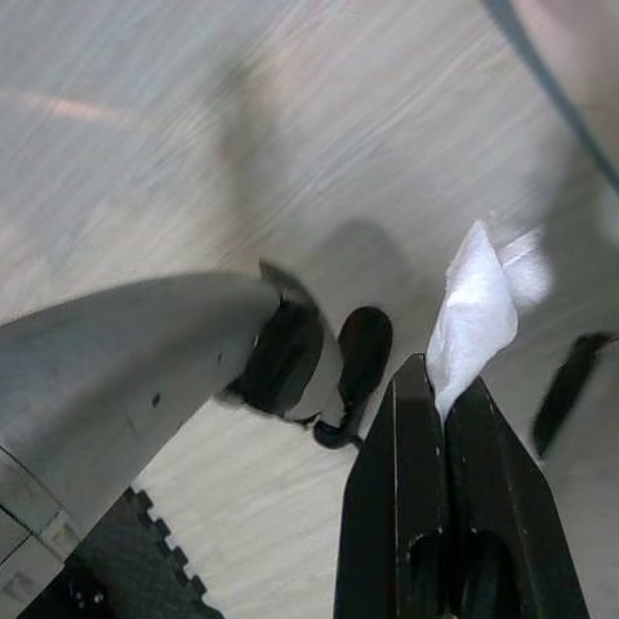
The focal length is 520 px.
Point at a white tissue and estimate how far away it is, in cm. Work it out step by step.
Pixel: (476, 323)
Endpoints: (438, 314), (515, 333)
Size in pixels = √((515 - 438)² + (333 - 314)²) = 79 px
Physical size ≈ 1.2 cm
Distance = focal length · physical size / size in pixels = 520 · 1.2 / 79 = 7.9 cm
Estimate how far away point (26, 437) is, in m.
0.17
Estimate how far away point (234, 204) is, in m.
0.67
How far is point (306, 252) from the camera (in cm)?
64.9
